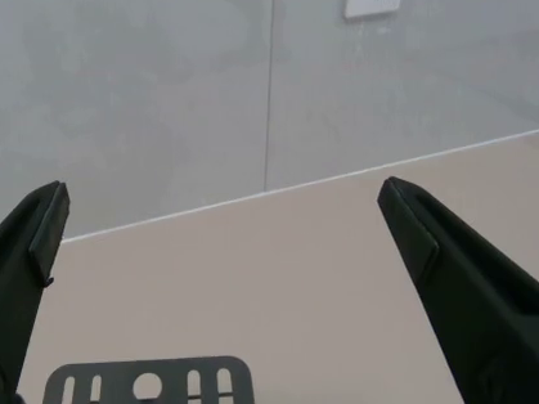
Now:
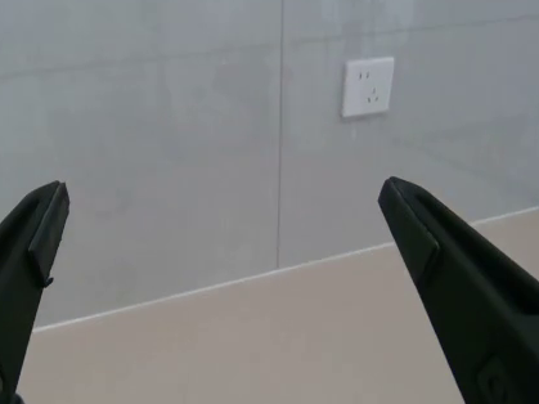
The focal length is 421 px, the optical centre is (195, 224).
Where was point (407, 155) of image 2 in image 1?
[415, 66]
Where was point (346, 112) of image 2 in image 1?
[350, 12]
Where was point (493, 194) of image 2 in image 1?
[504, 114]
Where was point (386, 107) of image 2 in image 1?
[397, 6]
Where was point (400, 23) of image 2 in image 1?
out of view
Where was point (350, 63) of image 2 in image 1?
out of view
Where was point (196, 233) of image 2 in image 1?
[175, 153]
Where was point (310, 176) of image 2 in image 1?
[304, 90]
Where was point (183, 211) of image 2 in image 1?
[160, 128]
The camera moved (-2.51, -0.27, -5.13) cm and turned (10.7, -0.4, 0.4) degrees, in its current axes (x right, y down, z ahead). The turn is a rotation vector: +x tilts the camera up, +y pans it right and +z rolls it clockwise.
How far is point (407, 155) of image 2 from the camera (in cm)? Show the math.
Same point in image 1: (415, 66)
Lens distortion: small
With the camera's turn undone = (415, 66) rotated by (-10.7, 0.4, -0.4) degrees = (407, 149)
Parallax in y = 149 - 155 = -6 px, too small to triangulate
Depth by eye ~ 71.1 cm
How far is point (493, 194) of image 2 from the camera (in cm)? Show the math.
Same point in image 1: (504, 114)
Lens distortion: too large to triangulate
Depth by eye ~ 82.8 cm
